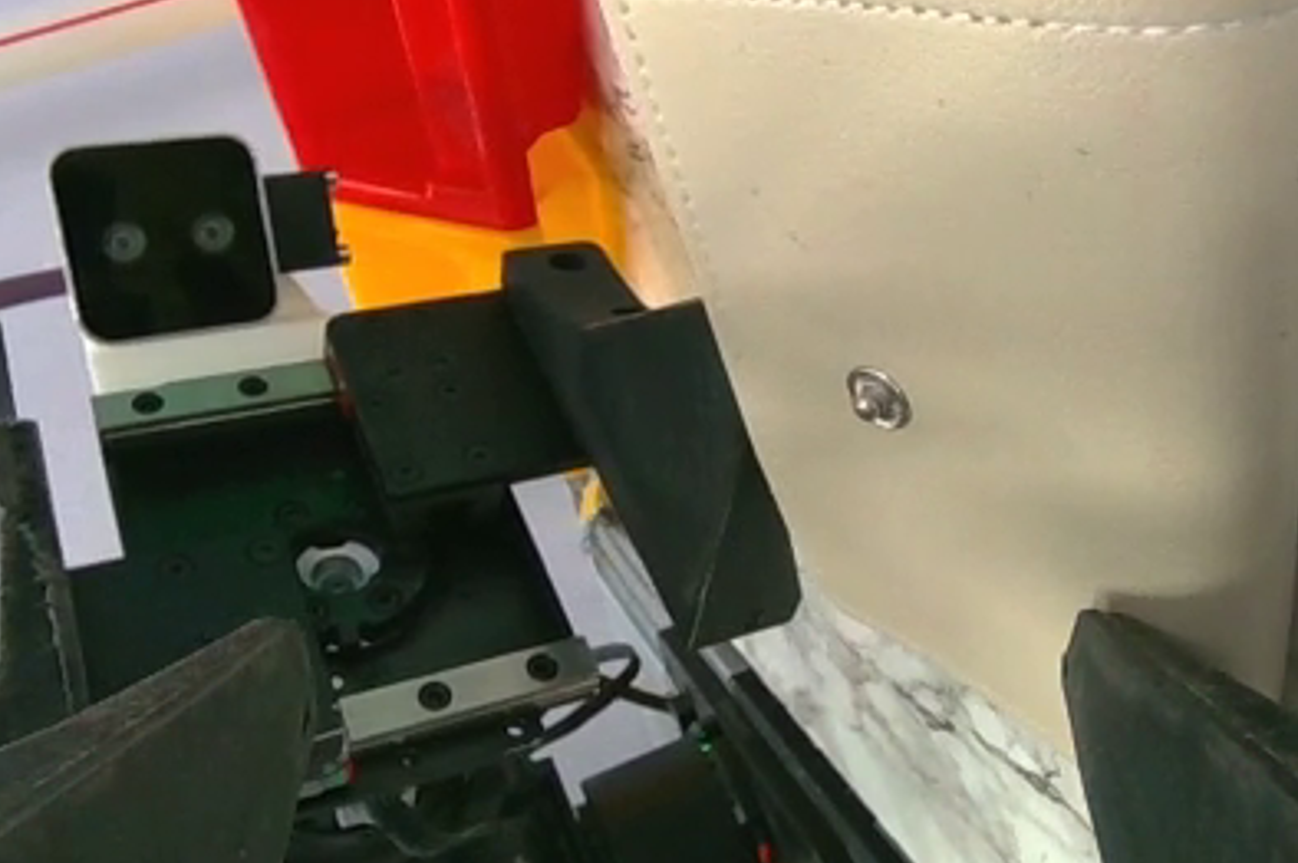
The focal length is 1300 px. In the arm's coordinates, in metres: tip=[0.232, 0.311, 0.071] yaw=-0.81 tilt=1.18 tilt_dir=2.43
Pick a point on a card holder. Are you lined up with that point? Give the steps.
Card holder: pixel (999, 189)
Where the gripper would land, going straight down: (969, 539)
Gap right in the picture ≈ -0.006 m (measured parallel to the ground, though from here the point appears right of the landing spot)
Gap up in the picture ≈ 0.051 m
Picture right, in the arm's axes = (cos(yaw), sin(yaw)) = (cos(-0.81), sin(-0.81)) = (0.689, -0.724)
Picture up, in the arm's axes = (-sin(yaw), cos(yaw)) = (0.724, 0.689)
Move = gap right · picture right + gap up · picture up = -0.006 · (0.689, -0.724) + 0.051 · (0.724, 0.689) = (0.033, 0.039) m
Target = tip + move = (0.232, 0.311) + (0.033, 0.039) = (0.265, 0.350) m
Distance to move = √(0.033² + 0.039²) = 0.051 m
Lined up (within 0.02 m)? 0.051 ≥ 0.02, so no
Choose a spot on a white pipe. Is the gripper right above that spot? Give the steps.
White pipe: pixel (179, 4)
Where the gripper would land, going straight down: (969, 539)
Gap right in the picture ≈ -0.404 m
Gap up in the picture ≈ -0.162 m (measured parallel to the ground, though from here the point appears above the landing spot)
Picture right, in the arm's axes = (cos(yaw), sin(yaw)) = (cos(-0.81), sin(-0.81)) = (0.689, -0.724)
Picture up, in the arm's axes = (-sin(yaw), cos(yaw)) = (0.724, 0.689)
Move = gap right · picture right + gap up · picture up = -0.404 · (0.689, -0.724) + (-0.162) · (0.724, 0.689) = (-0.396, 0.181) m
Target = tip + move = (0.232, 0.311) + (-0.396, 0.181) = (-0.164, 0.492) m
Distance to move = √((-0.396)² + 0.181²) = 0.435 m
Lined up (within 0.02 m)? 0.435 ≥ 0.02, so no
